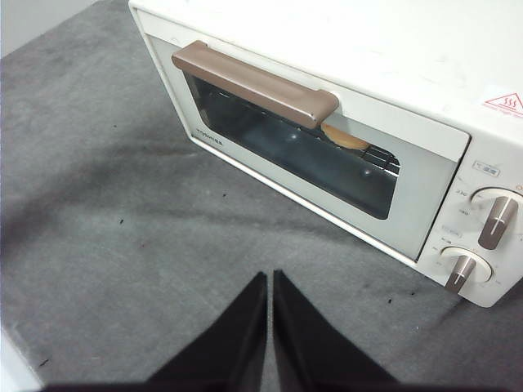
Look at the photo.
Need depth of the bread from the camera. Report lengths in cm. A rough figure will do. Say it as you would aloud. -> twenty-nine centimetres
